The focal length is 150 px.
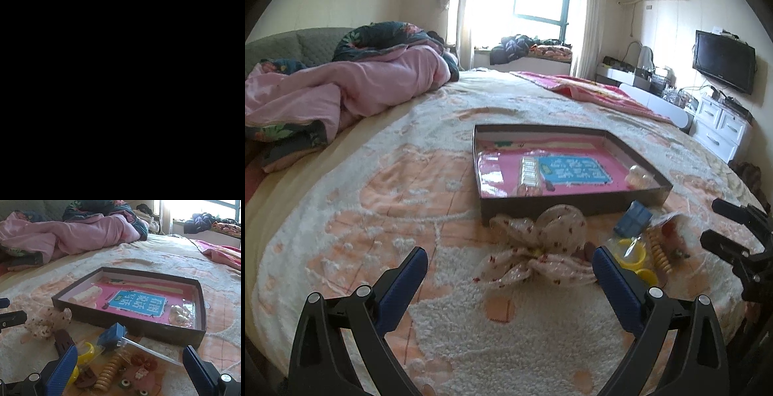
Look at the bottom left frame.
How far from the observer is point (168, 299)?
0.343m

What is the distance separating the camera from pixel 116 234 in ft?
2.970

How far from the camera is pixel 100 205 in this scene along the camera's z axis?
117.8 cm

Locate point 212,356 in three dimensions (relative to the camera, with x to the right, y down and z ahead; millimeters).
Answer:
(145, 90, 186)

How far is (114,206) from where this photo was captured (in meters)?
1.212

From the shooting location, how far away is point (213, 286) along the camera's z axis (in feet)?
1.387

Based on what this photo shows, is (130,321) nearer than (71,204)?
Yes

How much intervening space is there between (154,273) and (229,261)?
0.547m

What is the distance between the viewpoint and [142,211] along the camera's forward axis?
93.88 inches

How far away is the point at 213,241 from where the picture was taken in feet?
7.140

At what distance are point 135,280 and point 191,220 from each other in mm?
2687

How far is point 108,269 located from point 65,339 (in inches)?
11.92

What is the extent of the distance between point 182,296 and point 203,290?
0.330 ft

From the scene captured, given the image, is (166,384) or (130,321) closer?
(166,384)

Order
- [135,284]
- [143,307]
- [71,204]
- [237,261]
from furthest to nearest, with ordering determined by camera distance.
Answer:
[71,204], [237,261], [135,284], [143,307]

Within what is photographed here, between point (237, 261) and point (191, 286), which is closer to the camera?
point (191, 286)

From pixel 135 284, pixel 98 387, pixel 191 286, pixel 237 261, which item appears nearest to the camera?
pixel 98 387

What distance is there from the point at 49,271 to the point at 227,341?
64.6cm

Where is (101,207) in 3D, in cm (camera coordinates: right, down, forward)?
(-19.1, -85.8, 119.6)

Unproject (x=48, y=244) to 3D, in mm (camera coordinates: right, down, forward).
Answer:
(-393, -294, 686)

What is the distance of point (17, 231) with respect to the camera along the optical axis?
701 mm

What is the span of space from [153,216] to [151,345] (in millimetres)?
2625

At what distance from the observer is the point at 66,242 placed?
0.745 meters
